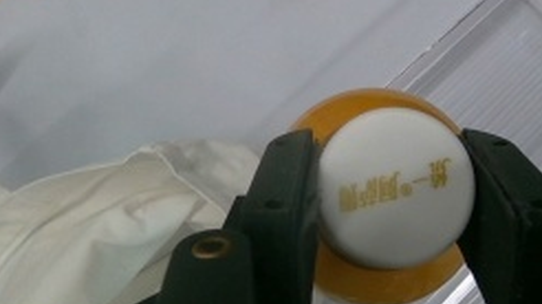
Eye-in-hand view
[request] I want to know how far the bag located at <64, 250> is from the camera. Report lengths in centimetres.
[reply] Somewhere near 27.1 cm.
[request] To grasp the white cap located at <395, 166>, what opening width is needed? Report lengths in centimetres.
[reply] About 2.9 cm across.
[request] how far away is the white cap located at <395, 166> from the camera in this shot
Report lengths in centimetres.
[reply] The camera is 9.1 cm from the white cap located at <395, 166>.
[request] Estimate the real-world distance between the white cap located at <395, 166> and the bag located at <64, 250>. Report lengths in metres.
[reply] Just about 0.253 m.
